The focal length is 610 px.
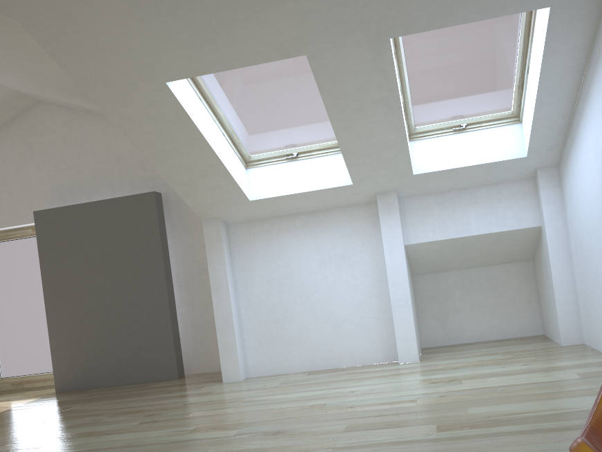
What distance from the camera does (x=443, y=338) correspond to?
6873mm

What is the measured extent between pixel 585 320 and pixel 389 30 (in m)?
3.21

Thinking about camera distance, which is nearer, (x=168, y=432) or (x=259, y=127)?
(x=168, y=432)

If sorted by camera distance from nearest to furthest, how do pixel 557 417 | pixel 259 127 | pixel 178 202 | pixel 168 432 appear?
pixel 557 417 → pixel 168 432 → pixel 259 127 → pixel 178 202

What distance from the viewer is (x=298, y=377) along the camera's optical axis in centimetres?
600

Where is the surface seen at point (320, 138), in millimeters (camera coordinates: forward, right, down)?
(5943, 192, -832)

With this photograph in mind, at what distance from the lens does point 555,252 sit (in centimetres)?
572

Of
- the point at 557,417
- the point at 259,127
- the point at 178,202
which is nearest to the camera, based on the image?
the point at 557,417

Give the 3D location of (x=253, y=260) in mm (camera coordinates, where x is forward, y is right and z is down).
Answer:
(6556, -508, 367)

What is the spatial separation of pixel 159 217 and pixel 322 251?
221 cm

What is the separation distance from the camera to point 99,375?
7.44 metres

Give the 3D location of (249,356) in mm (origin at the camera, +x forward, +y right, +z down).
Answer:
(6495, -548, 1388)

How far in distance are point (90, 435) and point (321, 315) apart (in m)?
2.59

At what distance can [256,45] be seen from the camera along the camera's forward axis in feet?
14.0

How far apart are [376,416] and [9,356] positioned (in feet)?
20.6

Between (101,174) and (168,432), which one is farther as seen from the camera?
(101,174)

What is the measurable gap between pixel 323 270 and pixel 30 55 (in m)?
3.25

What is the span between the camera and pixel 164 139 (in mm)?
5208

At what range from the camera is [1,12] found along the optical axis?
3.97m

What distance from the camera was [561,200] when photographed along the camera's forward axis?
5.75m

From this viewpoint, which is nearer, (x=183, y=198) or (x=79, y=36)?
(x=79, y=36)

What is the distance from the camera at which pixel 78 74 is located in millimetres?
4477

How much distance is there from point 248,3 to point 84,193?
4.80 meters
